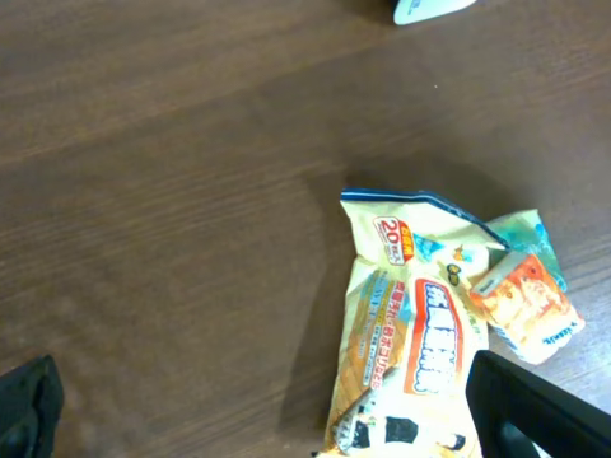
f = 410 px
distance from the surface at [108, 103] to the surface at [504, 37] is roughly 36.8 centimeters
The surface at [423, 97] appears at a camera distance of 38.5 centimeters.
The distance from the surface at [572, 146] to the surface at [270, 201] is 28.6 centimeters.
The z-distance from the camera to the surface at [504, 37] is 40.5 centimeters.
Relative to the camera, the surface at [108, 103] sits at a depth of 33.9 centimeters.
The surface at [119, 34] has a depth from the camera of 34.6 centimeters.
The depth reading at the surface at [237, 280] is 34.2 centimeters.
